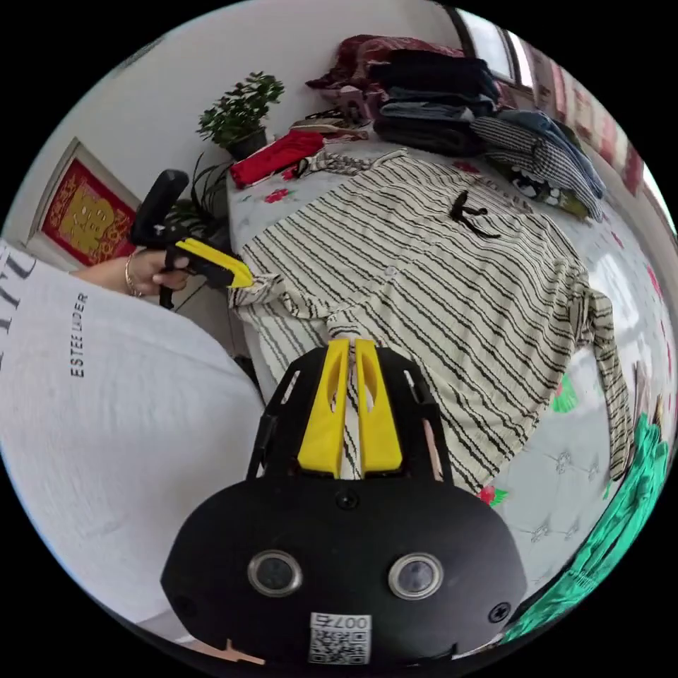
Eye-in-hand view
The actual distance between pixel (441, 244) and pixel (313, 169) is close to fifty-six centimetres.
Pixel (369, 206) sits thirty-nine centimetres from the camera.
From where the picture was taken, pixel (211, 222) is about one hundred eleven centimetres away.
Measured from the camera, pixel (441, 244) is thirty-one centimetres away.
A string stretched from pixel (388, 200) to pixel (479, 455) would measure fifty-two centimetres.
